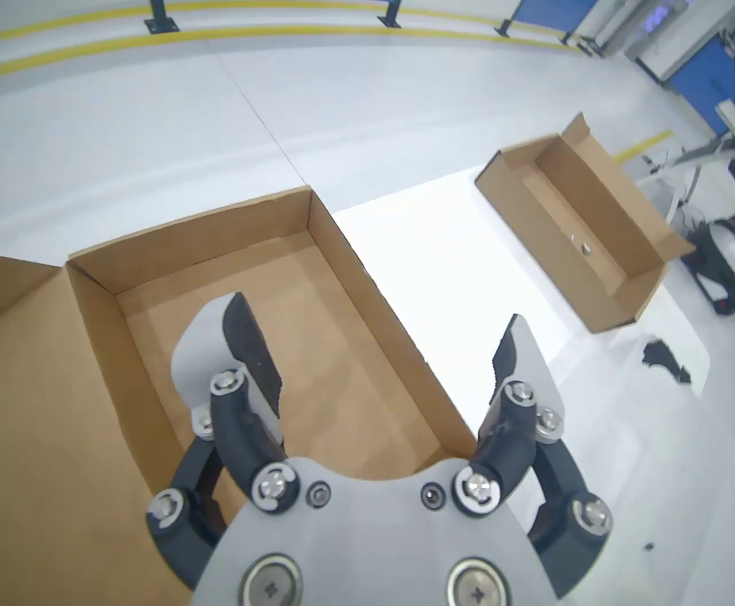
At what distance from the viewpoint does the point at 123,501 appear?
157mm

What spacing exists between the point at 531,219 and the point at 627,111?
416.7 cm

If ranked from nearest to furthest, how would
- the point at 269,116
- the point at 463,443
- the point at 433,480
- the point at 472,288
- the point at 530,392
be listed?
the point at 433,480, the point at 530,392, the point at 463,443, the point at 472,288, the point at 269,116

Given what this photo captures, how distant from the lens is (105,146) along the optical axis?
95.0 cm

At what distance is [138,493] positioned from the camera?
16.0cm

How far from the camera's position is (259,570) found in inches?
1.94

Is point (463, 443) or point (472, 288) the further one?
point (472, 288)

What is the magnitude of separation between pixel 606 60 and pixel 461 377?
5.742 m

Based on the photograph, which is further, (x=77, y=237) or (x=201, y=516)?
(x=77, y=237)

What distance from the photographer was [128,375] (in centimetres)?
20.5

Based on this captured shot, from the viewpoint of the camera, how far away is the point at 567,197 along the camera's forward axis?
536 millimetres

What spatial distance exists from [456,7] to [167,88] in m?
2.251

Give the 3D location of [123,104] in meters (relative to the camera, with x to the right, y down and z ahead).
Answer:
(-1.013, -0.822, 1.033)

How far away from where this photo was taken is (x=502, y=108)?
6.194ft

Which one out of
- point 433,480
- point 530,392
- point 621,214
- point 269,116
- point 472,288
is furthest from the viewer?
point 269,116

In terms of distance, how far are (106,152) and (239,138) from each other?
1.586 ft

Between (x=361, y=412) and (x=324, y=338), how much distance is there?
0.087m

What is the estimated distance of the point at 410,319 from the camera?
341 mm

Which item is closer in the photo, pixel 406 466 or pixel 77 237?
pixel 406 466

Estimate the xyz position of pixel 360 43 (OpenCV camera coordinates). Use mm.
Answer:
(-61, -1677, 1678)

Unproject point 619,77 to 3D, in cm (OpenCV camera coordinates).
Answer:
(341.8, -311.2, 332.1)

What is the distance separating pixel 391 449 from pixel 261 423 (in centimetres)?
23.1

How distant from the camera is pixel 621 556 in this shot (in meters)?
0.300
